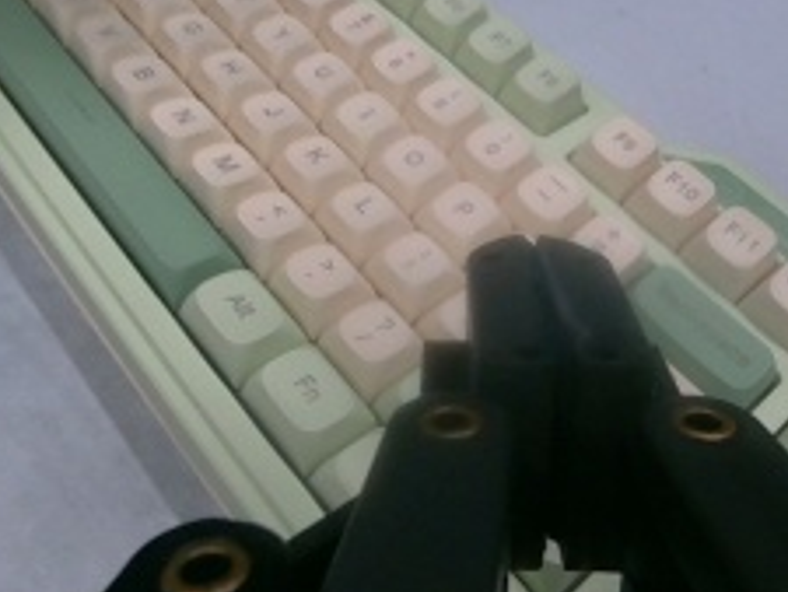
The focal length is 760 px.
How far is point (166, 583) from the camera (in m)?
0.057
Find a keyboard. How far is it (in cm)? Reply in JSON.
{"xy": [260, 113], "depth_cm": 18.9}
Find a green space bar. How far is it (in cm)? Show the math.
Location: (176, 250)
Edge pixels: (61, 161), (117, 114)
Size in the image = √((117 - 61)² + (161 - 114)²) = 73 px
Physical size ≈ 1.7 cm
Depth = focal length × physical size / size in the image = 760 × 1.7 / 73 = 17.7 cm
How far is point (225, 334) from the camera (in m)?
0.152
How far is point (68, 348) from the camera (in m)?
0.175
